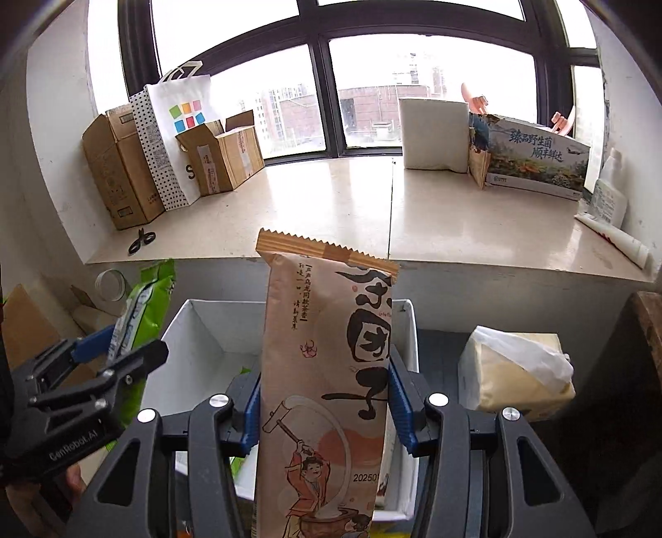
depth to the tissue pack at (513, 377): 8 inches
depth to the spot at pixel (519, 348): 7 inches
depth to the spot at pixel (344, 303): 4 inches
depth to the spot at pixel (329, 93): 24 inches
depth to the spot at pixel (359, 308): 4 inches
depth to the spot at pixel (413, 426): 3 inches
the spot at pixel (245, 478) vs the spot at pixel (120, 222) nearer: The spot at pixel (245, 478)
